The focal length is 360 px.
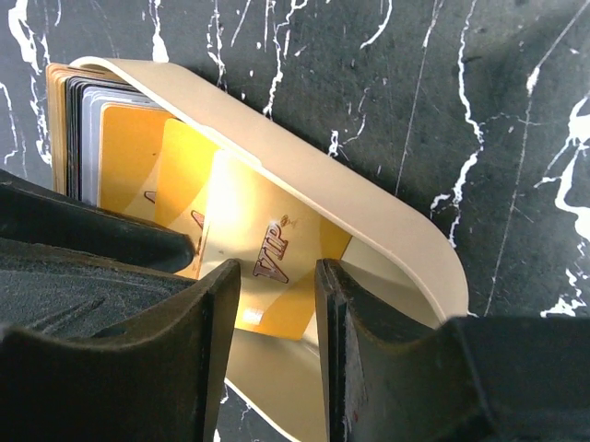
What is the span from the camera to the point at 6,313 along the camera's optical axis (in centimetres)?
9.6

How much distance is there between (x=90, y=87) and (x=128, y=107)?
15 millimetres

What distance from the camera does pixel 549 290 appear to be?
0.391ft

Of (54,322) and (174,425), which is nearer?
(174,425)

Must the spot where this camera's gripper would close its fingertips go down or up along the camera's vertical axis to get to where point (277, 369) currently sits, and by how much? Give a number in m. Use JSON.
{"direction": "down", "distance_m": 0.046}

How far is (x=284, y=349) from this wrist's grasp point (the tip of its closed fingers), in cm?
4.3

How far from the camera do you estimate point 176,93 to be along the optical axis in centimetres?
12.6

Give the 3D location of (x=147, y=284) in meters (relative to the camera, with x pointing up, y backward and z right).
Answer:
(-0.019, -0.113, -0.046)

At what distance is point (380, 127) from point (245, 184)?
53 millimetres

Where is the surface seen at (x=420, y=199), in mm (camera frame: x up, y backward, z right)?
(9, -132, 46)

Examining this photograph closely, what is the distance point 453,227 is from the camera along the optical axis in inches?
5.08

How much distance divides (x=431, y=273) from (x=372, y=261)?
0.035 meters

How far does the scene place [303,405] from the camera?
0.477 ft

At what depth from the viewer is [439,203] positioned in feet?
0.423

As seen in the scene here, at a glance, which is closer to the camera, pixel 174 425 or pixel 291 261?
pixel 174 425

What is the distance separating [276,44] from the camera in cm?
14.1

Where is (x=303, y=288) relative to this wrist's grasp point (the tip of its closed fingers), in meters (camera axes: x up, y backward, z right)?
(-0.010, -0.002, 0.011)

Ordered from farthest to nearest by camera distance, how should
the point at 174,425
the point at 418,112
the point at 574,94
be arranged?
1. the point at 418,112
2. the point at 574,94
3. the point at 174,425

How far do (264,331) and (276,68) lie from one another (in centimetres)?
11.3

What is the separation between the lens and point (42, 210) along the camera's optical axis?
12.7cm

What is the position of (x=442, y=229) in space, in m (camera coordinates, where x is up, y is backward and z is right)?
(-0.002, -0.131, 0.053)

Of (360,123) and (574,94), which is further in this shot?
(360,123)

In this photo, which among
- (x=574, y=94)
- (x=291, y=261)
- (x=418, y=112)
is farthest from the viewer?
(x=291, y=261)

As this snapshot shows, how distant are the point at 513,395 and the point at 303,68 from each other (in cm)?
13.2

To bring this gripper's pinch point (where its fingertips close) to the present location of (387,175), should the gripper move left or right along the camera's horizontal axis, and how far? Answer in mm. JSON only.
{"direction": "right", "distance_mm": 42}

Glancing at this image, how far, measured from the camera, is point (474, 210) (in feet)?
0.405

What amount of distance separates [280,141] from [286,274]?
5.5 cm
